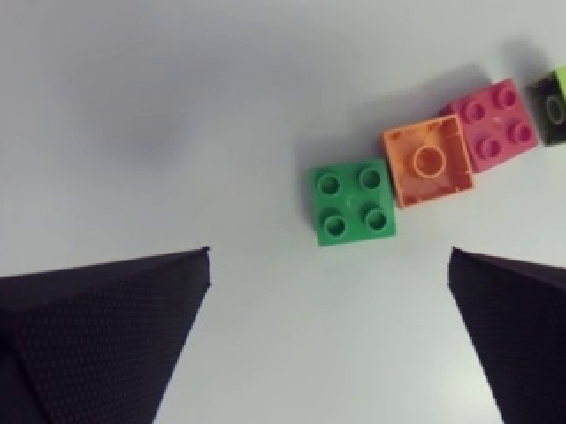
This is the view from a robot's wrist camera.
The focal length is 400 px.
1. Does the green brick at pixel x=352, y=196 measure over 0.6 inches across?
yes
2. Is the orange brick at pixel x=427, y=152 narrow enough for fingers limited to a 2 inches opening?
yes
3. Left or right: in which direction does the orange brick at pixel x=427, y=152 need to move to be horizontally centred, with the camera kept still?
left
